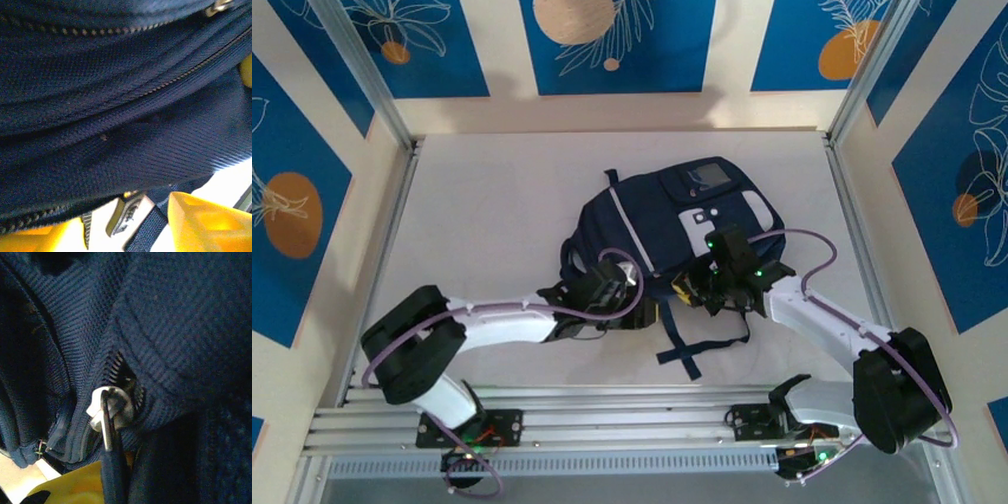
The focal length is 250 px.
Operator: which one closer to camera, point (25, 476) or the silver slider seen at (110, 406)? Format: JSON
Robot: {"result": "silver slider seen at (110, 406)"}
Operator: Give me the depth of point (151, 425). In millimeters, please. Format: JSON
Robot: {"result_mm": 87}
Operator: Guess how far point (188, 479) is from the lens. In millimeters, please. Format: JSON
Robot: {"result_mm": 71}
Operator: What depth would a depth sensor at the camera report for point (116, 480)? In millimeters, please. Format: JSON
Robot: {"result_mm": 69}
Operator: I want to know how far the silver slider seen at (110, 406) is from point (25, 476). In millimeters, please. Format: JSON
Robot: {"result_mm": 729}
